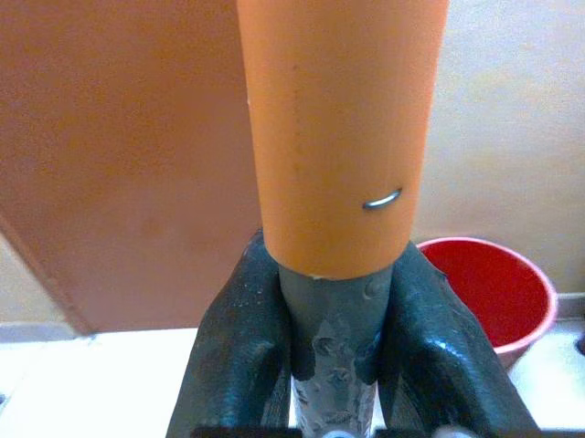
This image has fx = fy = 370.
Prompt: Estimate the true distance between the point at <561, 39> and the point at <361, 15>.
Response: The distance is about 68.7 cm.

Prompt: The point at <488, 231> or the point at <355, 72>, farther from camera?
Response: That would be the point at <488, 231>.

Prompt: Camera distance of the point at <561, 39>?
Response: Around 56.0 cm.

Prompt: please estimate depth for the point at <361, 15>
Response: I'd say 4.8 cm.

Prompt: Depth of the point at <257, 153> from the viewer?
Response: Roughly 6.1 cm.

